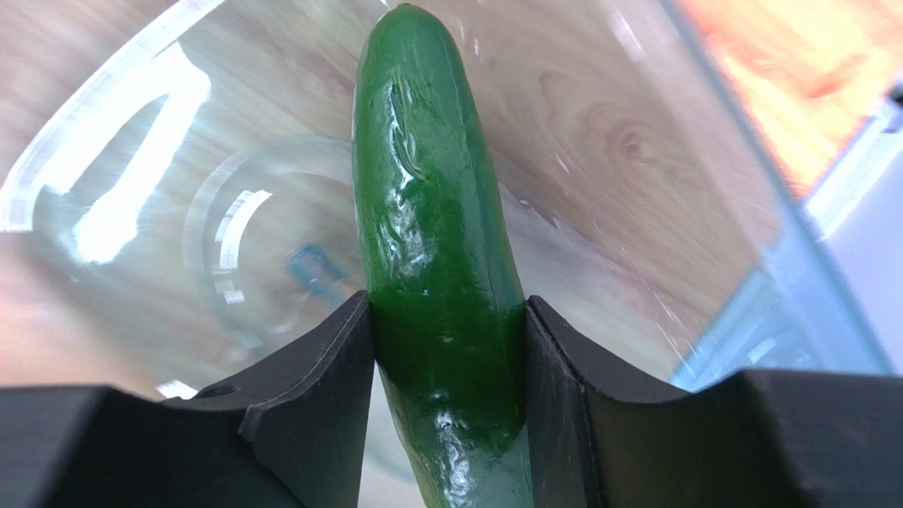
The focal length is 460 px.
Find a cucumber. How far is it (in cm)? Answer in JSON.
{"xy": [443, 283], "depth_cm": 11.9}
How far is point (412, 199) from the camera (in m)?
0.118
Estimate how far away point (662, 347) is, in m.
0.216
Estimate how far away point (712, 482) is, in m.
0.042
